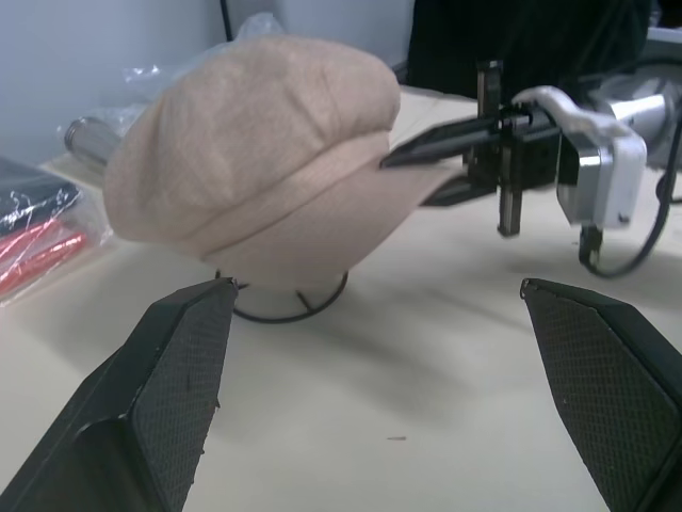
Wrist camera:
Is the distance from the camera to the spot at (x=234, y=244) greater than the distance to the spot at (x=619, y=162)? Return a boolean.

True

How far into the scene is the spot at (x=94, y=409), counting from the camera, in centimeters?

5.6 centimeters.

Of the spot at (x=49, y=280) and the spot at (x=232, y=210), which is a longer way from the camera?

The spot at (x=49, y=280).

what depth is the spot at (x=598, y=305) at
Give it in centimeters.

7.4 centimeters.

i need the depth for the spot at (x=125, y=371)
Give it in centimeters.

6.1 centimeters.

